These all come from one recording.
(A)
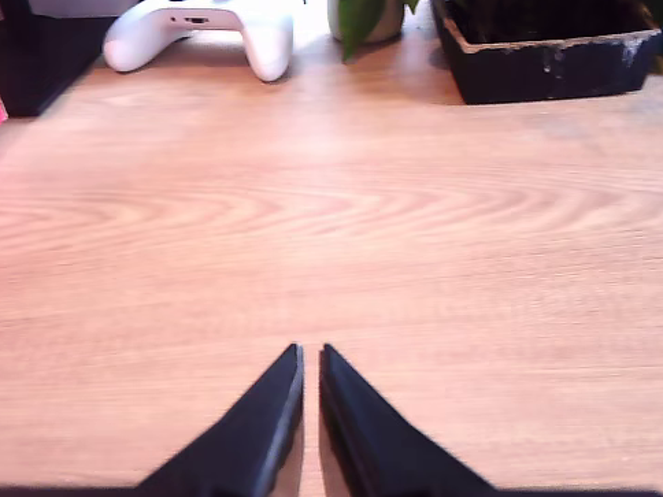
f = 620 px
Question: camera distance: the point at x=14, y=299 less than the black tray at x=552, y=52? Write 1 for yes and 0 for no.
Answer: 1

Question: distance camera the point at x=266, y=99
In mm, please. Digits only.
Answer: 448

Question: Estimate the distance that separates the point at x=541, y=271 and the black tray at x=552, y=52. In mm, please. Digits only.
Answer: 166

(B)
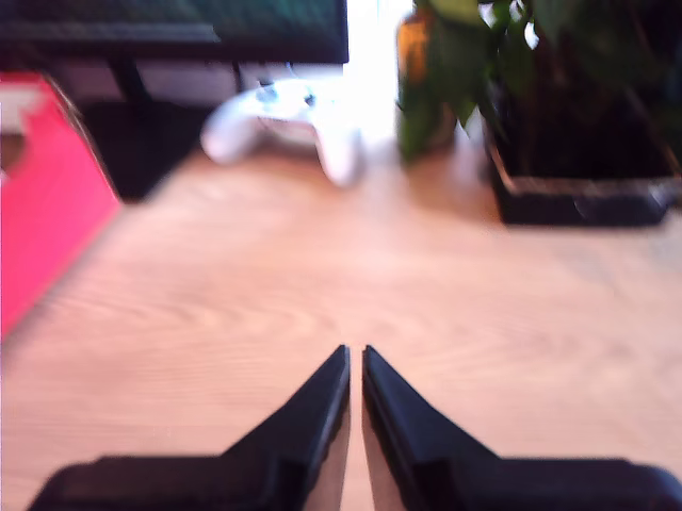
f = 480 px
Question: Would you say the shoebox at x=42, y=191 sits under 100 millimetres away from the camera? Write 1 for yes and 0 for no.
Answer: 0

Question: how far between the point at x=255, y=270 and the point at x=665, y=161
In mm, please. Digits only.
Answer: 318

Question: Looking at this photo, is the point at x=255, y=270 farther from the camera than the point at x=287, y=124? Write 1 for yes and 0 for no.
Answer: 0

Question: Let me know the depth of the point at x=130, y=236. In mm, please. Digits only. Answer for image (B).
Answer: 403

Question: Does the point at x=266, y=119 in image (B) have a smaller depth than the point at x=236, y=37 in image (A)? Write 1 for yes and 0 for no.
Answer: 1

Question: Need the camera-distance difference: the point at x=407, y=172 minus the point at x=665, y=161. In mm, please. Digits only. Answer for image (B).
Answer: 80

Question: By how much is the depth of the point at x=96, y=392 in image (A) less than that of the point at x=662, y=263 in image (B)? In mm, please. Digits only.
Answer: 82

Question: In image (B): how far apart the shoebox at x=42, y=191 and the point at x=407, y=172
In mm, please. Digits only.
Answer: 290

